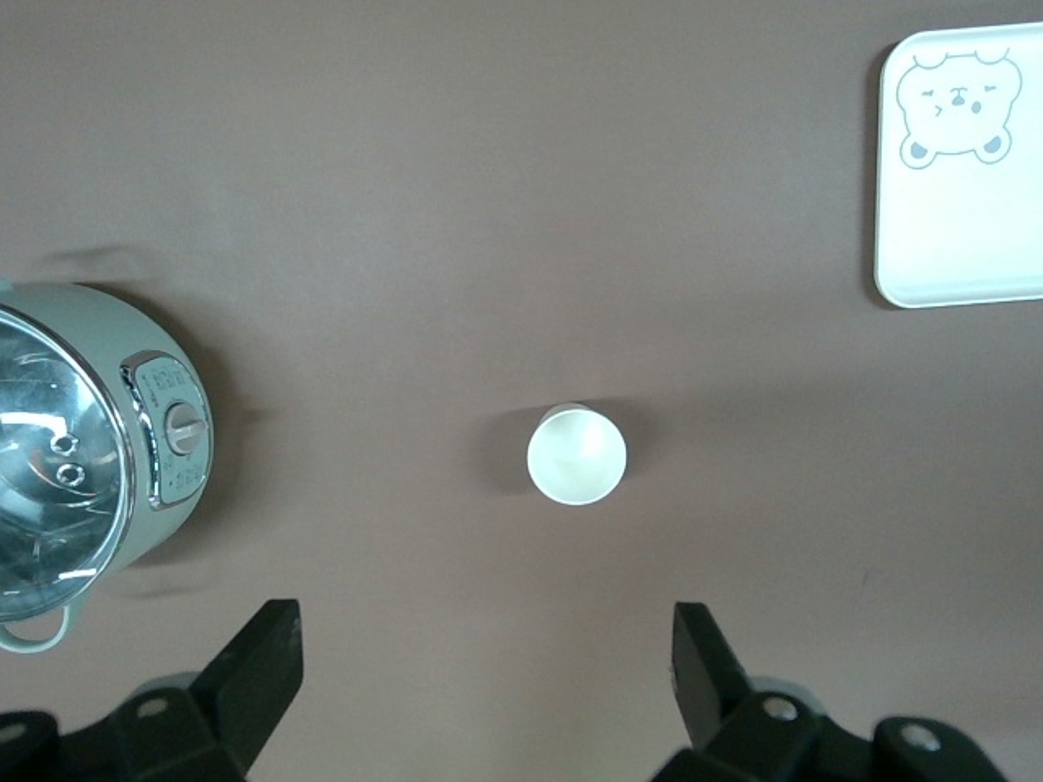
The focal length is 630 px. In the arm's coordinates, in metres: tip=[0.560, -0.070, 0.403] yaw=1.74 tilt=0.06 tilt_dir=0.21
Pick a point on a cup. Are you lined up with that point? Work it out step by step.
Cup: pixel (577, 448)
Where the gripper would land: (514, 399)
Gap right in the image ≈ 0.051 m
Gap up in the image ≈ -0.030 m
Image right, in the arm's axes = (cos(yaw), sin(yaw)) = (cos(1.74), sin(1.74)) = (-0.168, 0.986)
Image up, in the arm's axes = (-sin(yaw), cos(yaw)) = (-0.986, -0.168)
Move = gap right × image right + gap up × image up = 0.051 × (-0.168, 0.986) + (-0.030) × (-0.986, -0.168) = (0.021, 0.055) m
Target = tip + move = (0.560, -0.070) + (0.021, 0.055) = (0.581, -0.015) m
Length of the move = √(0.021² + 0.055²) = 0.059 m
Lined up (within 0.02 m)? 0.059 ≥ 0.02, so no
